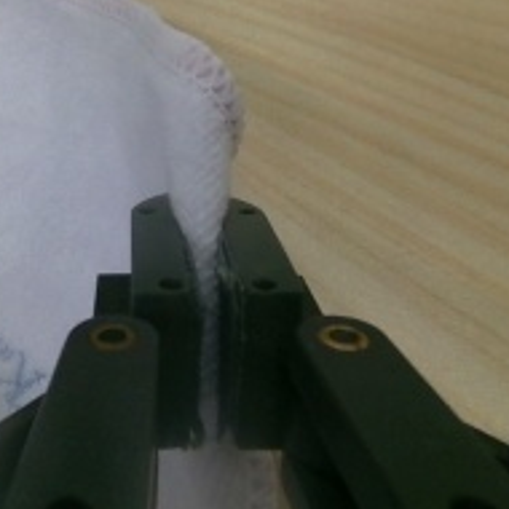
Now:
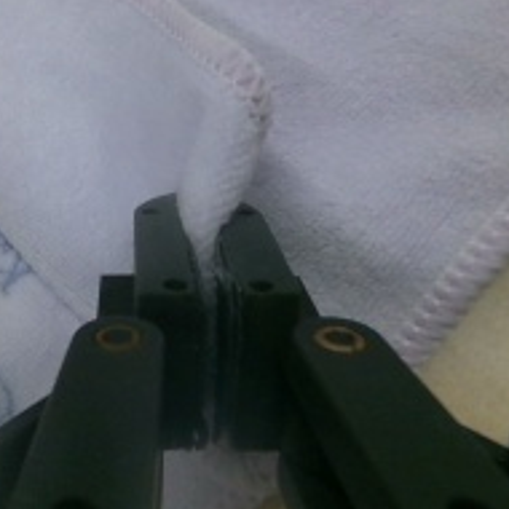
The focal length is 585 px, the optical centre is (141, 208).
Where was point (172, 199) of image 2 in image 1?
moved
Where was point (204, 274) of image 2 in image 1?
moved
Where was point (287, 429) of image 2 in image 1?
on the gripper
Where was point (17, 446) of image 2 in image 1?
on the gripper
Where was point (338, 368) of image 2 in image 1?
on the gripper
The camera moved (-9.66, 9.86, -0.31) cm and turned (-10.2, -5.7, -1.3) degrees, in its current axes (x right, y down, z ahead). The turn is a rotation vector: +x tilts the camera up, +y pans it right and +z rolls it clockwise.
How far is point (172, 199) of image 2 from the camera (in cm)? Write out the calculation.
In image 1: it moved, so can't triangulate
Depth ≈ 11.0 cm
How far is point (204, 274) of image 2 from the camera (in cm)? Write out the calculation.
In image 1: it moved, so can't triangulate
Depth ≈ 9.2 cm
